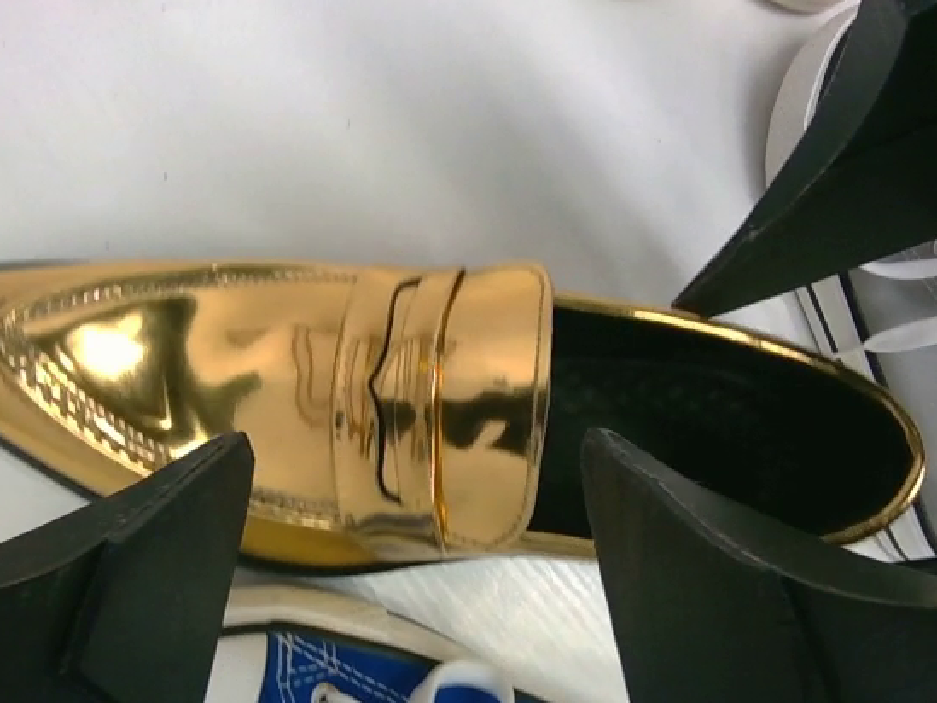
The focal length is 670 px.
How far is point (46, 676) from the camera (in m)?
0.069
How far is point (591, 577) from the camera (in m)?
0.259
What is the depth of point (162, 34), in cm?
25.1
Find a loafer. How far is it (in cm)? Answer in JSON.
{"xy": [419, 405], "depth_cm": 16.8}
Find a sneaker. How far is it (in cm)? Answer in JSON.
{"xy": [342, 685], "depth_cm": 19.8}
